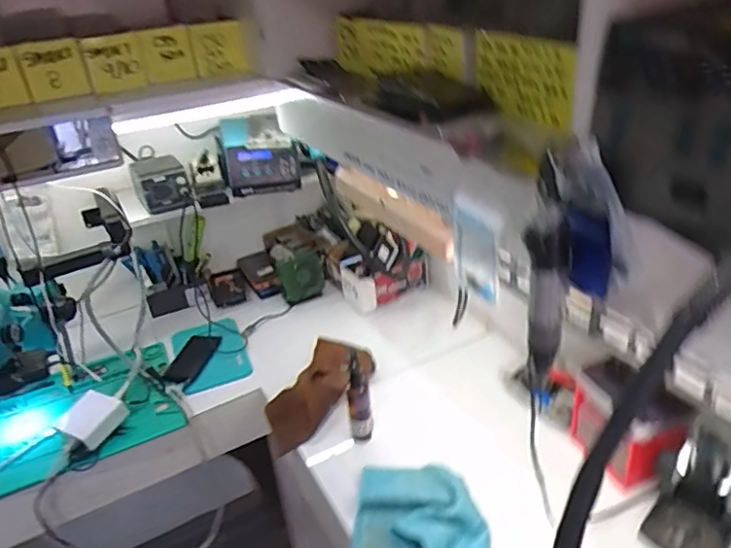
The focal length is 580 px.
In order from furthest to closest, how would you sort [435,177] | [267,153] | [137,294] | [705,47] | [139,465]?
1. [137,294]
2. [267,153]
3. [139,465]
4. [435,177]
5. [705,47]

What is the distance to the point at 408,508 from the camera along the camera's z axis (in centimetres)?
81.6

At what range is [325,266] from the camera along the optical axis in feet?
4.684

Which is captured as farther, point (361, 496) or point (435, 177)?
point (361, 496)

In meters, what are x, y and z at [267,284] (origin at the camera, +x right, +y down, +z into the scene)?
(-0.227, 0.024, 1.362)

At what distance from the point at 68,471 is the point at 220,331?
1.258 feet

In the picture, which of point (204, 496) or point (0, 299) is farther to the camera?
point (204, 496)

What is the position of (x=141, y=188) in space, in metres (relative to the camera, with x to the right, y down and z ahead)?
(-0.413, -0.159, 1.090)

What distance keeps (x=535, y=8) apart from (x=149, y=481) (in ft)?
3.259

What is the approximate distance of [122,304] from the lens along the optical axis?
4.300ft

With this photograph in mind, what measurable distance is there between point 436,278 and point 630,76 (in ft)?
3.002

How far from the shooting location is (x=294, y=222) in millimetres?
1525

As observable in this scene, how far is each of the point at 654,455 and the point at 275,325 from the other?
2.639ft

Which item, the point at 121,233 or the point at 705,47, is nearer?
the point at 705,47

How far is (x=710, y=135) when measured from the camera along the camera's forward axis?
0.353 metres

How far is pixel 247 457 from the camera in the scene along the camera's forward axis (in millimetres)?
1562

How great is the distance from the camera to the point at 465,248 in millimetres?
646

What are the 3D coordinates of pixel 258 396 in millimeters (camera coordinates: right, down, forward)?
(-203, 234, 1109)

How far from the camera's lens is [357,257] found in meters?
1.328

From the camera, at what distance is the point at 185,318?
1.337 meters

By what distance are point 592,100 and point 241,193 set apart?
34.76 inches

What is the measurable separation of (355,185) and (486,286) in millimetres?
342

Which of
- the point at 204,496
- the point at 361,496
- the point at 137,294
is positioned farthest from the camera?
the point at 204,496
